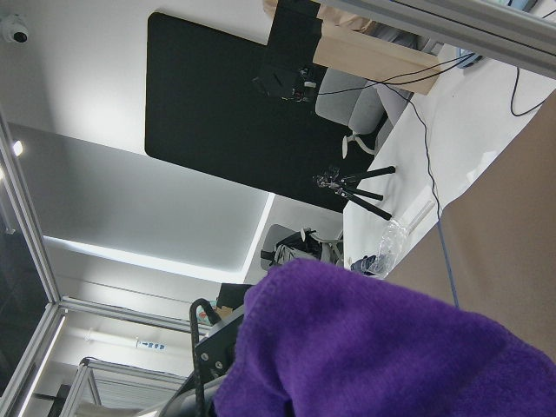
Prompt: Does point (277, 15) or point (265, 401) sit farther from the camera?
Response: point (277, 15)

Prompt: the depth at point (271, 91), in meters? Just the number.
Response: 1.38

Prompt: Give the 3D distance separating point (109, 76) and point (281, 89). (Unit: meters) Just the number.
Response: 2.00

